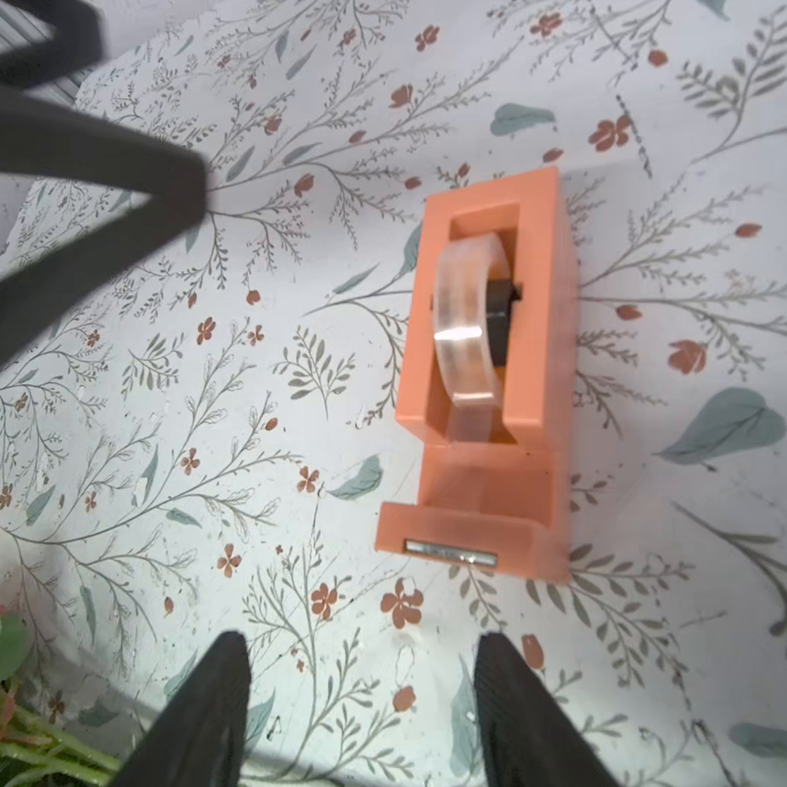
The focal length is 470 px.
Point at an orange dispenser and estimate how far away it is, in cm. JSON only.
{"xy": [477, 458], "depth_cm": 15.1}
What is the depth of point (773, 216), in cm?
16.2
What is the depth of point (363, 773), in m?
0.168
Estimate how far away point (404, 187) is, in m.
0.254
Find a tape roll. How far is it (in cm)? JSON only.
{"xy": [473, 258], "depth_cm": 13.0}
